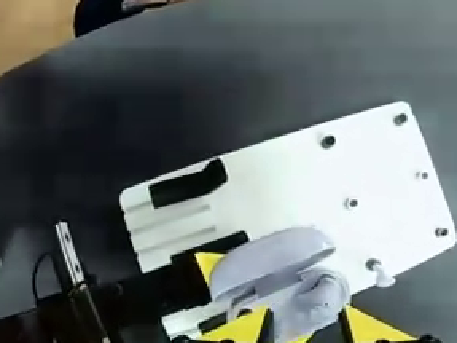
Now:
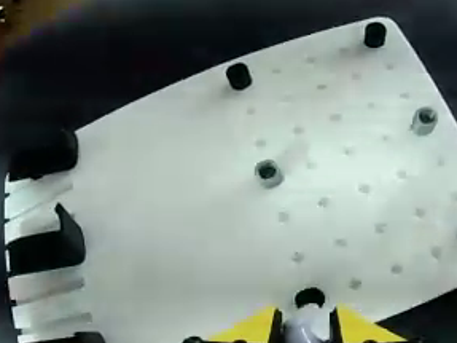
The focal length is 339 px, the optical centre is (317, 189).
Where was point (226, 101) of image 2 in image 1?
[319, 157]
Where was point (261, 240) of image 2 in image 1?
[347, 238]
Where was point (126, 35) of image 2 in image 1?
[217, 80]
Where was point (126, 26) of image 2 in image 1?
[213, 69]
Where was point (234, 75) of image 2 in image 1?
[328, 144]
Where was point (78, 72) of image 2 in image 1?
[174, 106]
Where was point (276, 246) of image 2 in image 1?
[354, 241]
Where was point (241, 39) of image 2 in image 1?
[317, 106]
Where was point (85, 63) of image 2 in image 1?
[179, 98]
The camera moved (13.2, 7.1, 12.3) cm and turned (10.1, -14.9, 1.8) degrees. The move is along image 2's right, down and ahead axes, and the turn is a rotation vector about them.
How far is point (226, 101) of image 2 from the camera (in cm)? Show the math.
Match in image 1: (319, 157)
Lens distortion: too large to triangulate
Estimated depth ≈ 17.6 cm
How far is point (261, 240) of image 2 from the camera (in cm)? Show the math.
Match in image 1: (347, 238)
Lens distortion: small
Without the rotation = (347, 238) rotated by (-10.1, 14.9, -1.8) degrees = (447, 304)
Parallax in x = 447 − 261 = 186 px
Pixels from centre = 447 − 317 = 130 px
Depth = (focal length × move right − pixels from centre × move ahead) ÷ parallax = (339 × 13.2 − 130 × 12.3) ÷ 186 = (4474.8 − 1599) ÷ 186 = 2875.8 ÷ 186 = 15.5 cm
